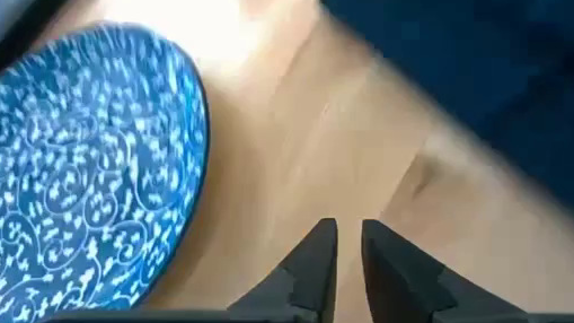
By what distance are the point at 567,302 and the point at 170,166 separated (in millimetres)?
199

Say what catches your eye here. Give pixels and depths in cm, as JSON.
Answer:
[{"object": "napkin", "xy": [537, 92], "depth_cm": 16.5}, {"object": "blue patterned plate", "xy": [63, 182], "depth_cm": 23.9}]

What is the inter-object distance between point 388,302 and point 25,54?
0.357 metres

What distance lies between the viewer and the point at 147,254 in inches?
7.44

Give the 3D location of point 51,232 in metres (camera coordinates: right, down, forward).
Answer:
(-0.140, 0.042, 0.226)

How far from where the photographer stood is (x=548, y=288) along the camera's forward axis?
0.135 m

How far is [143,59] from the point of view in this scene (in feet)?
0.809

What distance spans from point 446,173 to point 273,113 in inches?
3.95

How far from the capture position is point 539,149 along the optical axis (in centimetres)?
15.5

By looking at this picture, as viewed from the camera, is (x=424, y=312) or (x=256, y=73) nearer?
(x=424, y=312)

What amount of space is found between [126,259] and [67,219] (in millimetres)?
57

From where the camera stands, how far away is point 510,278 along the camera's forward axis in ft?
0.462

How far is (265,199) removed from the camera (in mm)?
194

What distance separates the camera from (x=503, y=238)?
0.147 metres

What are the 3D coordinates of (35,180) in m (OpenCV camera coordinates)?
(-0.163, 0.012, 0.248)

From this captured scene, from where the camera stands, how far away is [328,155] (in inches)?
7.52

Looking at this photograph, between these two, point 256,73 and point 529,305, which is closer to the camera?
point 529,305

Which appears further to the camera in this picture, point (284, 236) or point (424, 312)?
point (284, 236)
